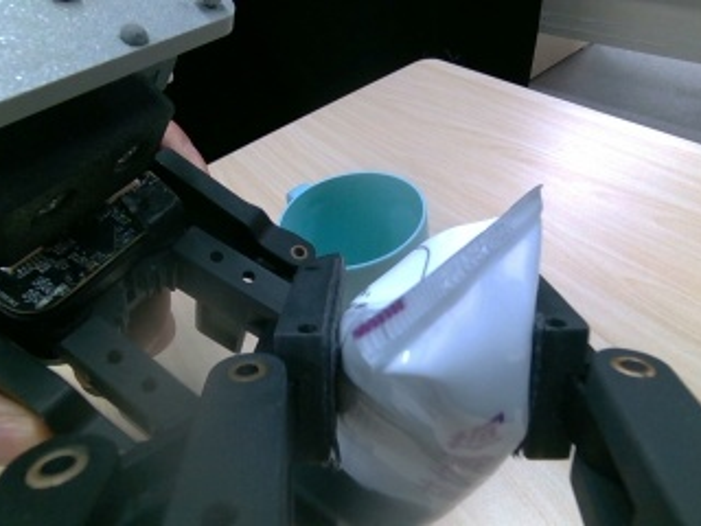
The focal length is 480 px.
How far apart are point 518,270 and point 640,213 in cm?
34.9

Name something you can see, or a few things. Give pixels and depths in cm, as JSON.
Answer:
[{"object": "teal cup", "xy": [360, 222], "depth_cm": 31.5}, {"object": "tube", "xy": [445, 362], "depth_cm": 7.2}]

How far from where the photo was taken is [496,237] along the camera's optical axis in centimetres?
8.1

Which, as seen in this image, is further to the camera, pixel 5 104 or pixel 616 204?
pixel 616 204

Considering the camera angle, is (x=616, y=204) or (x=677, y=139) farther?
(x=677, y=139)

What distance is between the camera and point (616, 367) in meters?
0.069

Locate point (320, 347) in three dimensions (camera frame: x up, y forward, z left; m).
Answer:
(-0.013, 0.076, 0.005)

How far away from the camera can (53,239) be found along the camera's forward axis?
0.362 feet

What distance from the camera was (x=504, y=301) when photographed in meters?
0.076

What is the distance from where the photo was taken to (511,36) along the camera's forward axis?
3.782ft

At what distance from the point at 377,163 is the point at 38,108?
423 millimetres

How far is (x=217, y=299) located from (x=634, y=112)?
1.739m

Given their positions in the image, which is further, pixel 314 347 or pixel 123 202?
pixel 123 202

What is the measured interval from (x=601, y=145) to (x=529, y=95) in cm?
12.3

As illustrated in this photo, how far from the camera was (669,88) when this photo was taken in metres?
1.557

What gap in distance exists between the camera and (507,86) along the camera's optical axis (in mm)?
544

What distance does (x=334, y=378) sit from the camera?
0.268ft

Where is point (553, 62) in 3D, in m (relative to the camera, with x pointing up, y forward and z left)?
(0.787, 1.830, -0.796)
